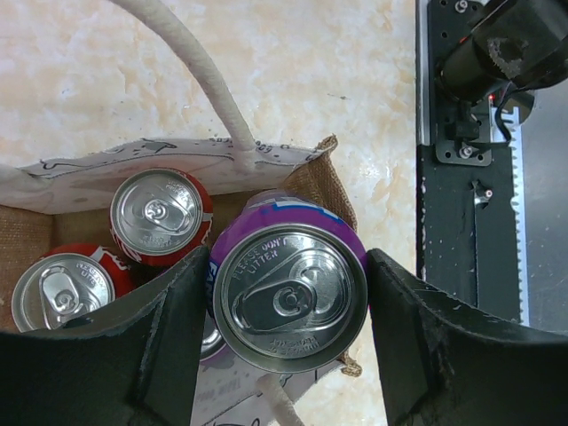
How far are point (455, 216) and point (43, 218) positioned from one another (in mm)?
394

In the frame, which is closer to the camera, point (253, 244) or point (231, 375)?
point (253, 244)

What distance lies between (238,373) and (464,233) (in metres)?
0.285

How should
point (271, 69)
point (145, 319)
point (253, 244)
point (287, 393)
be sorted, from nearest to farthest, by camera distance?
1. point (145, 319)
2. point (253, 244)
3. point (287, 393)
4. point (271, 69)

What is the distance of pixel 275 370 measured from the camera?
4.72 inches

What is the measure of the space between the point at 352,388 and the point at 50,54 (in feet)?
1.410

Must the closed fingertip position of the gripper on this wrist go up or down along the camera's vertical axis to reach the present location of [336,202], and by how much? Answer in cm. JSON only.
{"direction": "up", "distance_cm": 2.5}

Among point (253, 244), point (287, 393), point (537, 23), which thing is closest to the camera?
point (253, 244)

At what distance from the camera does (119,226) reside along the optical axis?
205 millimetres

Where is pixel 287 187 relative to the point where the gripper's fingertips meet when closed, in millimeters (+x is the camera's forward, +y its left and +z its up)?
(97, 1, 37)

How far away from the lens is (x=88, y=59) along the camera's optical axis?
0.325m

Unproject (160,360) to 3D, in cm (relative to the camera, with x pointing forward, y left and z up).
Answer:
(8.7, 3.2, -3.7)

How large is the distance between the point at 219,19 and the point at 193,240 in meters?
0.257

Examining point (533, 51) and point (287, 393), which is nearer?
point (287, 393)

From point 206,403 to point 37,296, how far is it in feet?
0.386

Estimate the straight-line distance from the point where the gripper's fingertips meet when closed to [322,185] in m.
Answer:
0.065

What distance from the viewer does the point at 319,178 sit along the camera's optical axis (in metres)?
0.202

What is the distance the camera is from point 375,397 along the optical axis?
0.344 meters

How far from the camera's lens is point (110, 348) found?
6.4 cm

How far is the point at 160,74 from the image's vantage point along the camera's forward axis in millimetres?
336

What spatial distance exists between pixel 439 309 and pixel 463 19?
0.438m

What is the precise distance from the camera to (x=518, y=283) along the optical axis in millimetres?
383

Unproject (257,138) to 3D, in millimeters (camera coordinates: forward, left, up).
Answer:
(348, 31, 75)

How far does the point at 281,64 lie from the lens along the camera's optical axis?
1.187 feet

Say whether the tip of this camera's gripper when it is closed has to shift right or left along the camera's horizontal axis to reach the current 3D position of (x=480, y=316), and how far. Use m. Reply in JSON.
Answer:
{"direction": "right", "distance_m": 0.042}

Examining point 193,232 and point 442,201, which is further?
point 442,201

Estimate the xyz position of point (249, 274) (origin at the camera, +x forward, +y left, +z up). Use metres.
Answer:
(0.117, 0.013, -0.021)
